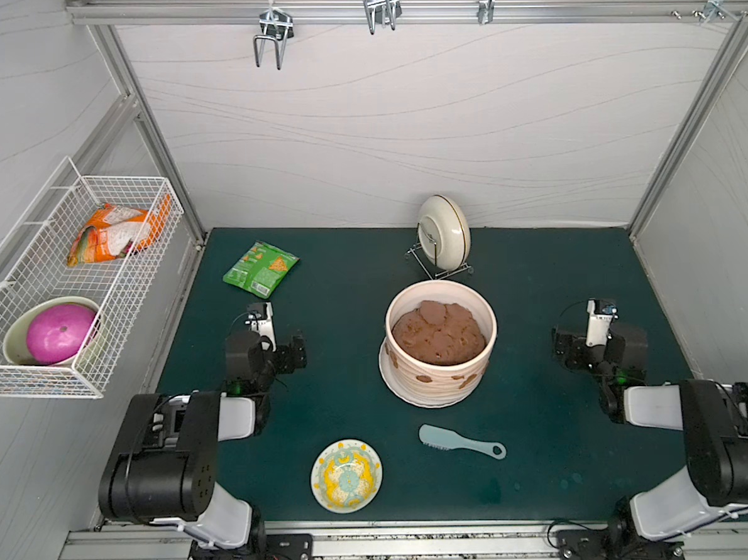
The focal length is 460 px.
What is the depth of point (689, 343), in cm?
107.7
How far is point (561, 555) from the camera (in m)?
0.757
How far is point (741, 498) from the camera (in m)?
0.463
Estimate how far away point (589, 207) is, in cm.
121.6
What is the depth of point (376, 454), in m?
0.814
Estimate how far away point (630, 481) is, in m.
0.832
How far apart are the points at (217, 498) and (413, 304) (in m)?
0.491
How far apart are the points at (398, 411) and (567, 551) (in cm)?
36.9
